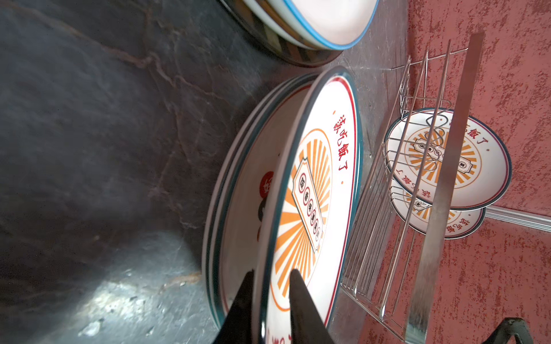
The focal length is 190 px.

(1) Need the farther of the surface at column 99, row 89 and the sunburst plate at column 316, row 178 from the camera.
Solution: The sunburst plate at column 316, row 178.
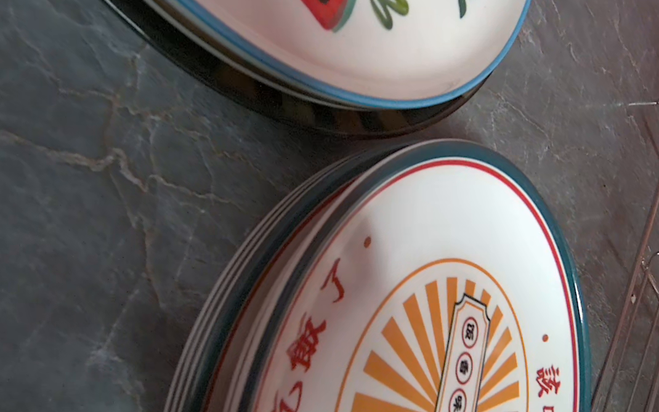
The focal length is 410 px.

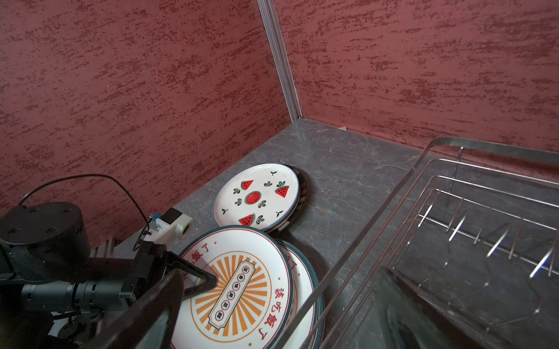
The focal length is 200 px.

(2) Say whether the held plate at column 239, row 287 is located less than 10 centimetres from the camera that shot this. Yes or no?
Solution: No.
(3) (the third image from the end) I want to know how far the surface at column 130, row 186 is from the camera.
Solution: Approximately 8.4 centimetres.
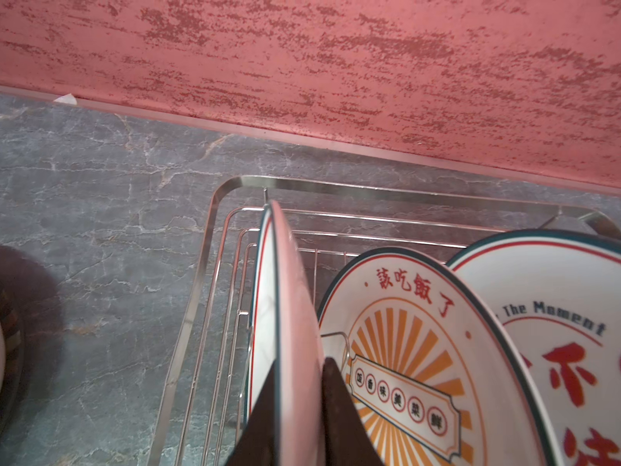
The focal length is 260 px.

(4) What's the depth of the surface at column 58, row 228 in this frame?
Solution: Approximately 27.9 centimetres.
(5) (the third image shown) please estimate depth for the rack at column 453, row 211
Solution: Approximately 32.2 centimetres.
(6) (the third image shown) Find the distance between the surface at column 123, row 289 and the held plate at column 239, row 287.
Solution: Approximately 14.5 centimetres.
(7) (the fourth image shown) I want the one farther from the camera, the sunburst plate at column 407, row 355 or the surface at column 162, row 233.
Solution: The surface at column 162, row 233.
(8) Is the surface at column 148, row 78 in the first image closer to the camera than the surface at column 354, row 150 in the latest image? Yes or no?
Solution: Yes.
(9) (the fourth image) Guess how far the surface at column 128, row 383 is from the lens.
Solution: Approximately 23.3 centimetres.
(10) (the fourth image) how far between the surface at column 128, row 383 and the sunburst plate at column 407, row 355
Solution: Approximately 24.2 centimetres.
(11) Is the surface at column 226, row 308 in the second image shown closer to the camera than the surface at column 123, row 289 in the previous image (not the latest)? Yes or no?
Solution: Yes.
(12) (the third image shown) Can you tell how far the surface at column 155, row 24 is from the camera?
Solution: Approximately 48.6 centimetres.
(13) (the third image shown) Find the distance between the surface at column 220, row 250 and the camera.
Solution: Approximately 32.9 centimetres.
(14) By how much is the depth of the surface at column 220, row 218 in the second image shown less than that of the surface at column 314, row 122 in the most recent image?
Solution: 21.6 centimetres.
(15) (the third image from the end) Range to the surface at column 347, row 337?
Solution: Approximately 13.0 centimetres.
